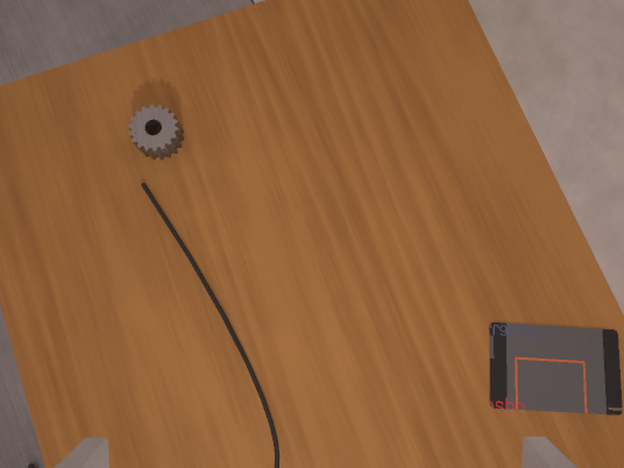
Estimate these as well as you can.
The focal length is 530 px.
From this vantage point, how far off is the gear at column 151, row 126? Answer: ~35.5 centimetres
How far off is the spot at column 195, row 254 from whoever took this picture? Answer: ~34.9 centimetres
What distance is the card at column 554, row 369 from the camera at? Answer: ~34.0 centimetres
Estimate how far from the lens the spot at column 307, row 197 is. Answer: ~35.9 centimetres
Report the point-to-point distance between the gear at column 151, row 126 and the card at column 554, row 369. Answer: ~31.1 centimetres
